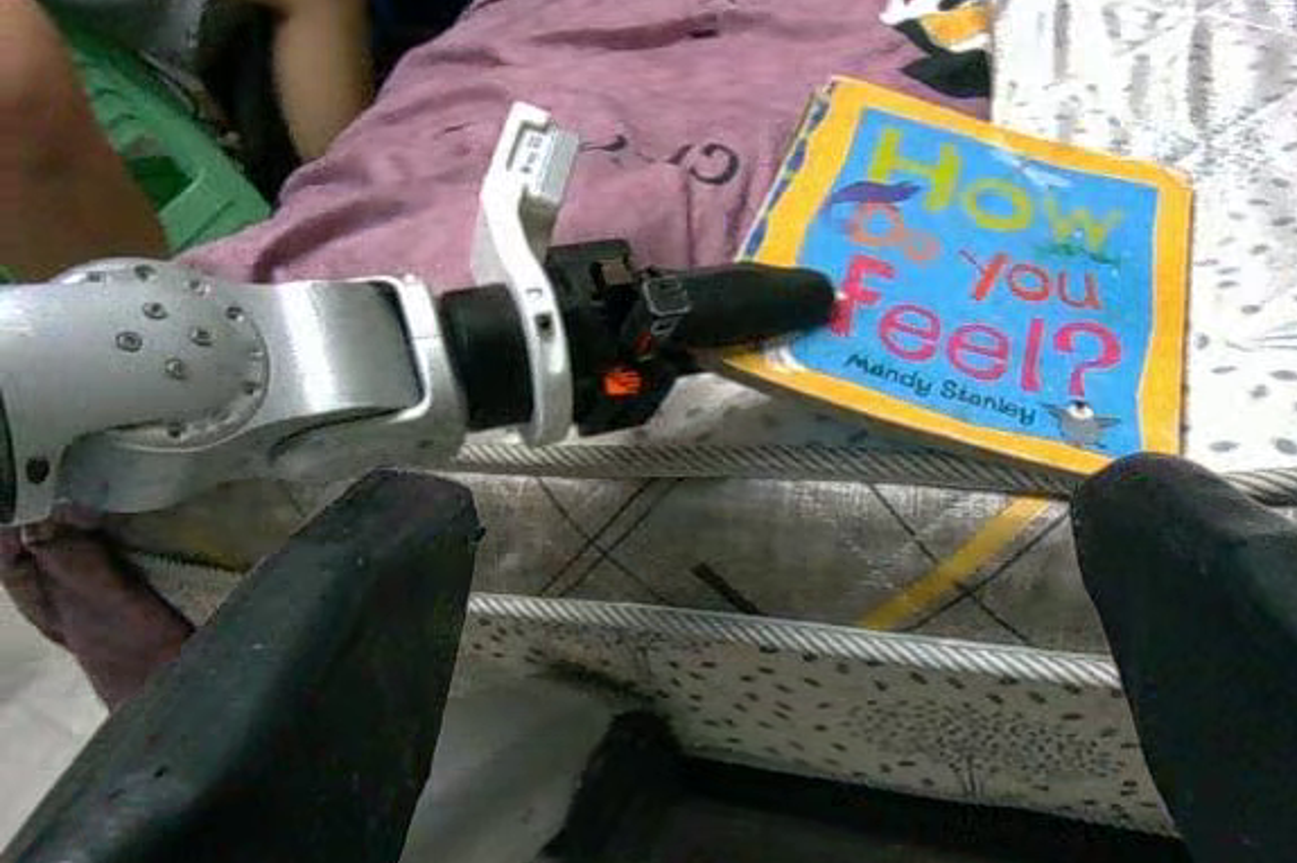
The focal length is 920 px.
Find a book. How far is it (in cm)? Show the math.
Position in the image: (1006, 265)
Edges: (757, 221), (1183, 342)
Apparent size = √((1183 − 757)² + (342 − 221)²) = 443 px
True size ≈ 16.4 cm
Distance from the camera = focal length × true size / apparent size = 920 × 16.4 / 443 = 34.1 cm
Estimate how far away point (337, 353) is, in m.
0.245
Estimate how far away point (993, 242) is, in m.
0.364
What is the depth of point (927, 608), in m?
0.327
